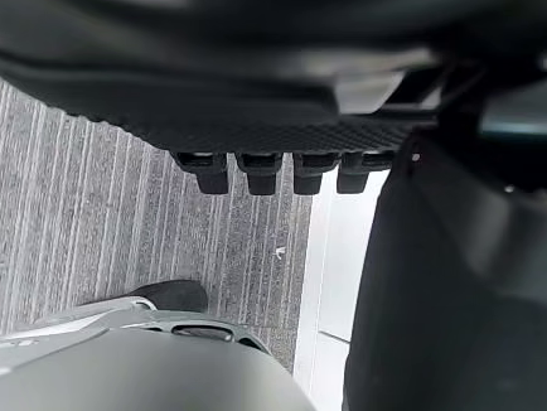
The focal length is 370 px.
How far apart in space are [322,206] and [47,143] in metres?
0.405

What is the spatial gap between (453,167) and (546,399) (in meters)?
0.029

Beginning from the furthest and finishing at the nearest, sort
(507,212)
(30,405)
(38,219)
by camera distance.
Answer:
(38,219), (30,405), (507,212)

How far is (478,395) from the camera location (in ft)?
0.140

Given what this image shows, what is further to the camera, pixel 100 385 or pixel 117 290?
pixel 117 290

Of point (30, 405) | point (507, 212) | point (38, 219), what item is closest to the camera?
point (507, 212)

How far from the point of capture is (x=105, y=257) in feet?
1.784

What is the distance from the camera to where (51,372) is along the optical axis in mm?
80

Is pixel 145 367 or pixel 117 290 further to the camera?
pixel 117 290

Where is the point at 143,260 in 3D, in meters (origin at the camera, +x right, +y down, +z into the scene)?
(-0.194, 0.082, 0.555)

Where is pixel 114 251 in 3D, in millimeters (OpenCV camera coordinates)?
(-233, 68, 548)

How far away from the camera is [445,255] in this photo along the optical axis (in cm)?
4.5

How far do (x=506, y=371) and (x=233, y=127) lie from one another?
57 millimetres

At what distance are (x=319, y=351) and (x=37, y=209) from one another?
0.440 meters

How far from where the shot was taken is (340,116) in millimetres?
63

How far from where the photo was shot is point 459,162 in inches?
1.79

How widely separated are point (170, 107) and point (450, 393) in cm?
5.8

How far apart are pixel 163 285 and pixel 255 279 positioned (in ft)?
0.461

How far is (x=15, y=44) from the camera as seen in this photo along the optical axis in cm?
5.3

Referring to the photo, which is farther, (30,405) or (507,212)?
(30,405)

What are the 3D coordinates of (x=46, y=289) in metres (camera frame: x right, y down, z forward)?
(-0.318, 0.118, 0.521)

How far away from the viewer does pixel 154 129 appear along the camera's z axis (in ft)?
0.248

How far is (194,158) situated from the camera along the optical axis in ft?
0.363
